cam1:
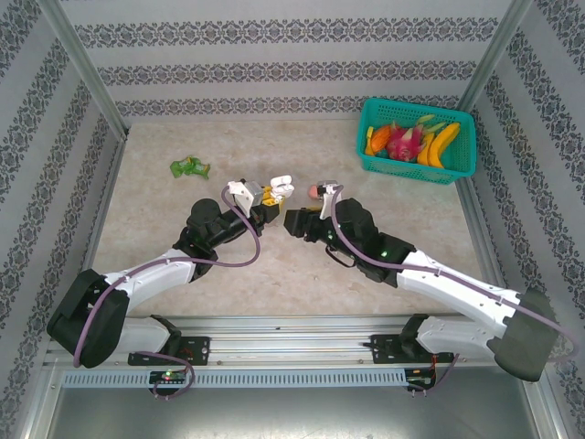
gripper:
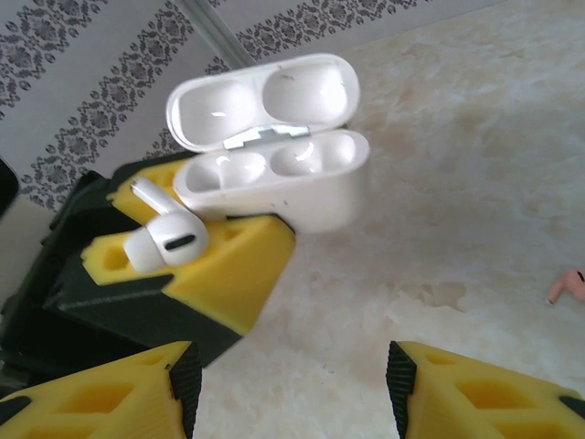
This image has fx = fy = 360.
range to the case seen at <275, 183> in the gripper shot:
10.2 centimeters
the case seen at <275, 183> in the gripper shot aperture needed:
5.6 centimeters
